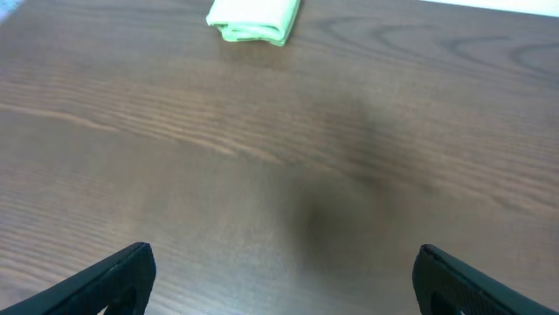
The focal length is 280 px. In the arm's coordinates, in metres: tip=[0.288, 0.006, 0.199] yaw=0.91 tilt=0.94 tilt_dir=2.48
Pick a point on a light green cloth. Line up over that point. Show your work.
Light green cloth: at (249, 20)
Spot straight below the gripper: (279, 290)
Gap right in the image ≈ -0.046 m
Gap up in the image ≈ 0.344 m
Image right, in the arm's axes = (cos(yaw), sin(yaw)) = (cos(0.91), sin(0.91)) = (0.614, 0.790)
Image up, in the arm's axes = (-sin(yaw), cos(yaw)) = (-0.790, 0.614)
Move = gap right × image right + gap up × image up = -0.046 × (0.614, 0.790) + 0.344 × (-0.790, 0.614) = (-0.300, 0.175) m
Target = tip + move = (0.288, 0.006) + (-0.300, 0.175) = (-0.012, 0.181) m
Length of the move = √((-0.300)² + 0.175²) = 0.347 m
Lined up already (within 0.02 m)? 0.347 ≥ 0.02, so no
